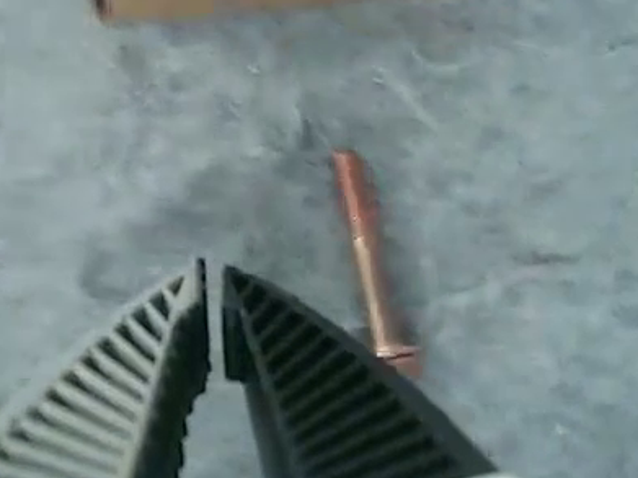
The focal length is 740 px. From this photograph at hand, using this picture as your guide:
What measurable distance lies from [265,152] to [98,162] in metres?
0.051

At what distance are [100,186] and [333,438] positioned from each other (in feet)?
0.491

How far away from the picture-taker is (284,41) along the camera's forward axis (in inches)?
9.34

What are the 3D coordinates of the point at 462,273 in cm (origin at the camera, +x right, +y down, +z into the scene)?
(4.4, 1.0, 22.7)

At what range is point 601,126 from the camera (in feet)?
0.794

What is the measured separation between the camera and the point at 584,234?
0.234 m

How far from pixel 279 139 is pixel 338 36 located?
0.041 meters

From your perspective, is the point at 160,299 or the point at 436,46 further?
the point at 436,46

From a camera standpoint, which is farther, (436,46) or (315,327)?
(436,46)

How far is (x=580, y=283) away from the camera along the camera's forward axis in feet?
0.757

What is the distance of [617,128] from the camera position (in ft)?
0.795

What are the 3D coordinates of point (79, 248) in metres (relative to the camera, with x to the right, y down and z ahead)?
(-0.070, 0.003, 0.214)

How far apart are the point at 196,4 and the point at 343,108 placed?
0.187ft

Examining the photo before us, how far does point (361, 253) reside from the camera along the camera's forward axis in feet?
0.717

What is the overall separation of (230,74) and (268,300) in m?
0.130

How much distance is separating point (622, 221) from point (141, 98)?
6.15 inches

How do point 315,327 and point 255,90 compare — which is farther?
point 255,90

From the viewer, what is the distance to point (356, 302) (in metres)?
0.220

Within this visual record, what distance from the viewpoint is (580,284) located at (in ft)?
0.756

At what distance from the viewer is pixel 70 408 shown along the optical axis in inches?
3.69

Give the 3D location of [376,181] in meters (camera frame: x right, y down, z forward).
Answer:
(0.018, -0.018, 0.230)
